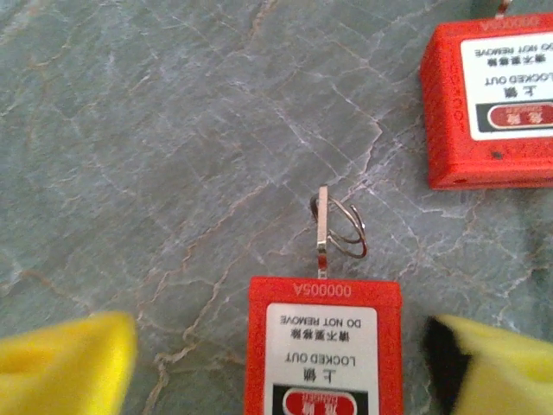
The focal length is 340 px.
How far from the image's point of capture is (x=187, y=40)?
0.136 m

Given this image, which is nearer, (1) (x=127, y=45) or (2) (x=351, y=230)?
(2) (x=351, y=230)

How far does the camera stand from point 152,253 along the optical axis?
118mm

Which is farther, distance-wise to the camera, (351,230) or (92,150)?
(92,150)

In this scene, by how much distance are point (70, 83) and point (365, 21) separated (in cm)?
12.1

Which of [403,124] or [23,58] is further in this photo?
[23,58]

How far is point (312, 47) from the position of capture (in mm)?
126

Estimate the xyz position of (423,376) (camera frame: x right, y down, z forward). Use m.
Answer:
(0.043, 0.048, 0.096)

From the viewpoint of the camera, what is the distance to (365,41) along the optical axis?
0.123m

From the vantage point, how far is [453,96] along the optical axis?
92 mm

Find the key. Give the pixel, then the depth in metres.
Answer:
[323,216], 0.109 metres

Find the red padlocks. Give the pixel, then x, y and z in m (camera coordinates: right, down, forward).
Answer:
[324, 346], at (0.013, 0.034, 0.083)

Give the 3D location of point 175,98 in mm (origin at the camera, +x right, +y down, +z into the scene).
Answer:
(-37, -42, 131)

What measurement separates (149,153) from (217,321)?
0.066 m

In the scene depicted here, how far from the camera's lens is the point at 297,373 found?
8.3cm

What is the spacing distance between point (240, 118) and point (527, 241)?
0.328ft

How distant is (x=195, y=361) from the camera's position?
10.7cm

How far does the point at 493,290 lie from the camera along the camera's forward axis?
0.322 ft
